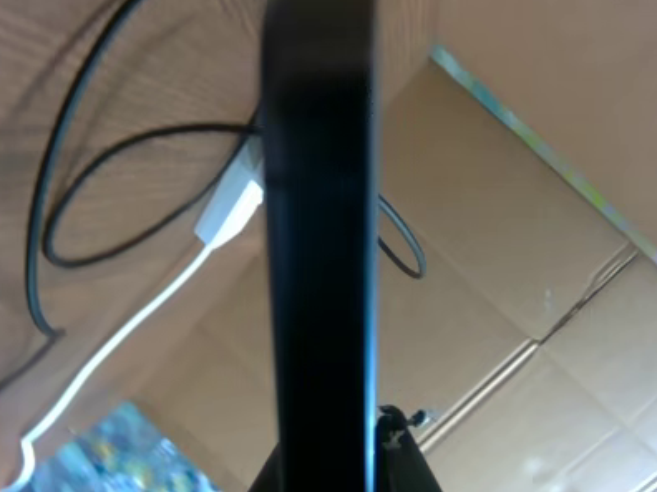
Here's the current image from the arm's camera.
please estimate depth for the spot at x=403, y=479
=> 74 mm
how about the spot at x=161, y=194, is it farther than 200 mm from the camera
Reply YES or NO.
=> YES
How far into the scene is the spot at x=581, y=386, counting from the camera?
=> 874 mm
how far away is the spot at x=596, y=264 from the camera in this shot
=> 844 mm
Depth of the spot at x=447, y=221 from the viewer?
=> 879 mm
